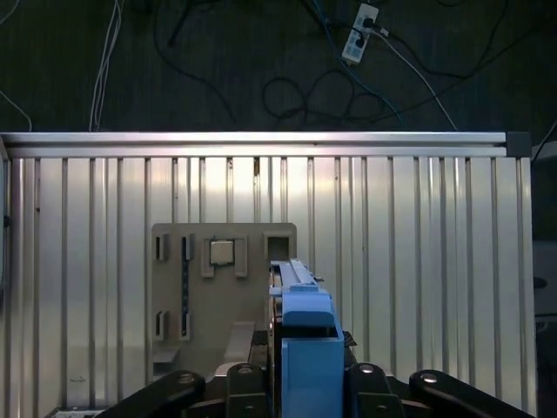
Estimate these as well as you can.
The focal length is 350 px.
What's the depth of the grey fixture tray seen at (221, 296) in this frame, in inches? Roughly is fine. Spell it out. nineteen inches
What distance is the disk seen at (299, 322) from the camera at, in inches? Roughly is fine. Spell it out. five inches
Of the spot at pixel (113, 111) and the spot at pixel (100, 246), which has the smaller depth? the spot at pixel (100, 246)
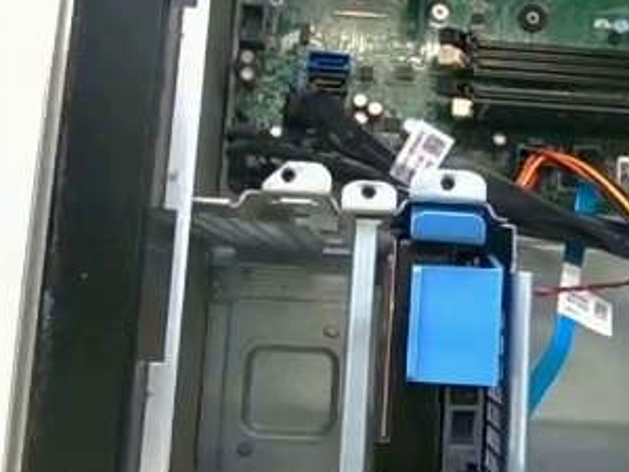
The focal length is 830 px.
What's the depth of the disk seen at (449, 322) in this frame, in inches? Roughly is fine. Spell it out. seven inches
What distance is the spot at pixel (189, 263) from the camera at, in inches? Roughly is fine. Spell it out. twelve inches
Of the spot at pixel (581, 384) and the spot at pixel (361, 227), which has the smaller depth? the spot at pixel (361, 227)
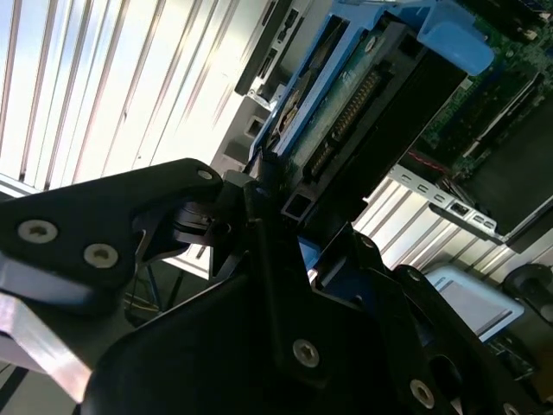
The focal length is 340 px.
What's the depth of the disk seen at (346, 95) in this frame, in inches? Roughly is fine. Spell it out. four inches
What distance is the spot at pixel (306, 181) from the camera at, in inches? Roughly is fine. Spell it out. five inches
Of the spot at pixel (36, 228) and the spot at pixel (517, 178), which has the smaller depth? the spot at pixel (36, 228)
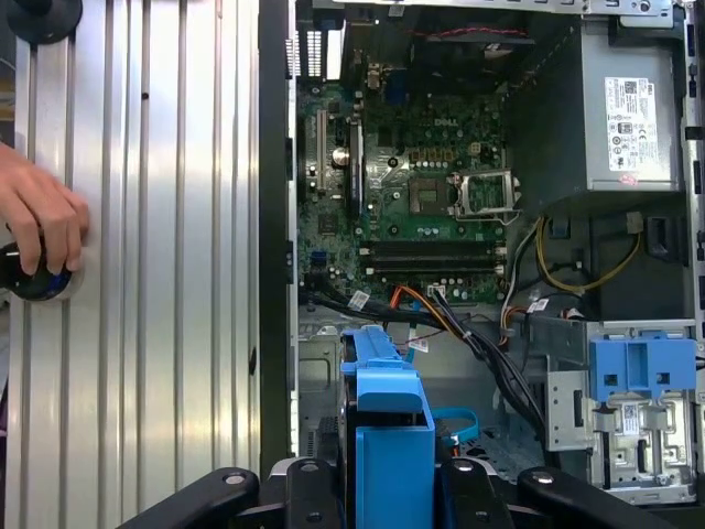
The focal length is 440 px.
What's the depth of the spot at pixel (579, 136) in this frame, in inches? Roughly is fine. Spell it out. fourteen inches
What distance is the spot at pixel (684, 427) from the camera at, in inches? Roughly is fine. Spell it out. thirteen inches
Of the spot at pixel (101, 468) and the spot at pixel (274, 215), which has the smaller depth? the spot at pixel (274, 215)
